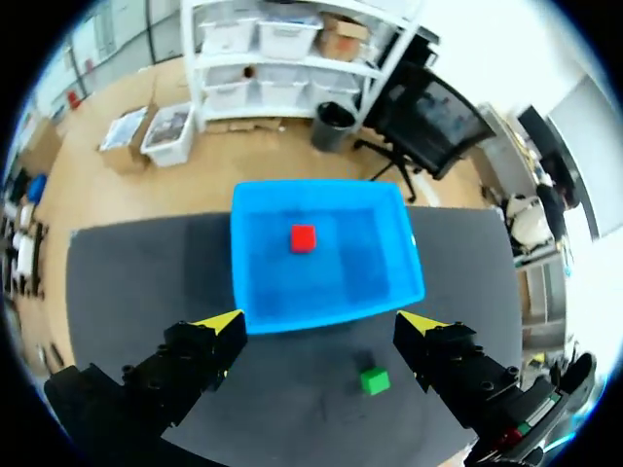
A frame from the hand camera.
How far does point column 165, row 169 lie from the point of view of this shot in cm?
Answer: 98.0 cm
Estimate the true distance between point column 274, row 385 and point column 270, row 104. I need it in cm.
Answer: 137.5 cm
Report the depth value at point column 270, row 104. I need it in cm.
Answer: 107.6 cm
Find the distance between point column 165, row 169 and point column 282, row 193. I need it in cm.
Answer: 124.0 cm
Determine the distance from point column 471, row 138 to point column 435, row 108. I need it in cm.
Answer: 21.9 cm
Between point column 282, row 193 and point column 336, row 146, how much farther out is the latter in cm?
Answer: 97.8 cm
So is point column 274, row 385 further from the camera than 50 cm, would you say? (yes/no)
Answer: no
